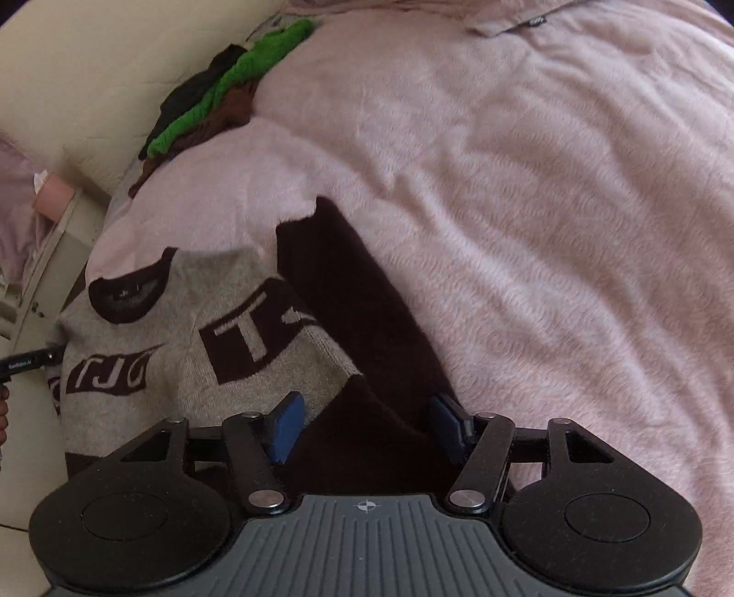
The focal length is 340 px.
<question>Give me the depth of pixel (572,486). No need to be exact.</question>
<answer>6 cm.</answer>
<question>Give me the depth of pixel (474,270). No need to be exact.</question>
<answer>19 cm.</answer>
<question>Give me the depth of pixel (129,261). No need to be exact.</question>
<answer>39 cm.</answer>
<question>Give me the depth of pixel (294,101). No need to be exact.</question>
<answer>41 cm.</answer>
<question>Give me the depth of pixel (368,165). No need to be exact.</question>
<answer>28 cm.</answer>
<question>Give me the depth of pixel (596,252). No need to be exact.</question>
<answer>16 cm.</answer>
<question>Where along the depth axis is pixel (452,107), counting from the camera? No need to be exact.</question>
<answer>27 cm.</answer>
